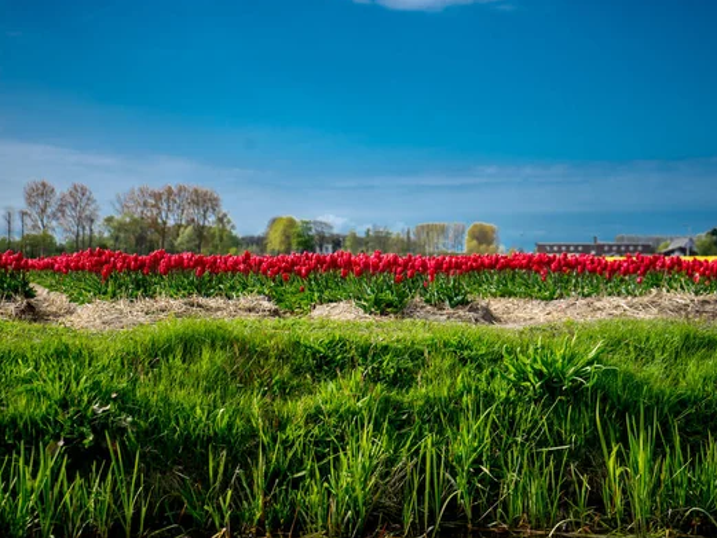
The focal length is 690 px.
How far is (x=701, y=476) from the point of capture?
512 centimetres

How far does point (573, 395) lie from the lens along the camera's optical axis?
19.1 feet

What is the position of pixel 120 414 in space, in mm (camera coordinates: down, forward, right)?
(1111, 5297, -1813)

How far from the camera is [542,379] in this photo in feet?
18.9

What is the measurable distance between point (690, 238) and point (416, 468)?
66.1m

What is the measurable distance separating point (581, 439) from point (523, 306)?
8.90 metres

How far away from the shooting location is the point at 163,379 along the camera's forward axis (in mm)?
6254

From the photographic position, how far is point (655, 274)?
16.5 meters

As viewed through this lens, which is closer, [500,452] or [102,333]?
[500,452]

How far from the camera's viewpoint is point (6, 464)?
16.2 ft

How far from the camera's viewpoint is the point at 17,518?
4361 mm

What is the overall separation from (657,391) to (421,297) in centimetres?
713

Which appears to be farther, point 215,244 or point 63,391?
point 215,244

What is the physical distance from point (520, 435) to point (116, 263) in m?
11.0

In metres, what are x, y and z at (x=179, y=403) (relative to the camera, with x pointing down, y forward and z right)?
(1.09, 5.64, -1.45)

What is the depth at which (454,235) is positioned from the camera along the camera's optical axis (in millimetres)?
79429

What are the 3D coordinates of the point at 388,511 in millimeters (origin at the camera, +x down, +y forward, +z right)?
(1714, 4907, 214)

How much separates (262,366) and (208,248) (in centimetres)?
5930

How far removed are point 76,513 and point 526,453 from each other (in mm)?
3157

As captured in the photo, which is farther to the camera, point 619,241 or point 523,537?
point 619,241

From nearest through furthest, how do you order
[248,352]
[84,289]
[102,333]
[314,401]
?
1. [314,401]
2. [248,352]
3. [102,333]
4. [84,289]

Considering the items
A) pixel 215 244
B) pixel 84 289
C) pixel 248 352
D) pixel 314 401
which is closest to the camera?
pixel 314 401

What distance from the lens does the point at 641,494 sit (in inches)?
190
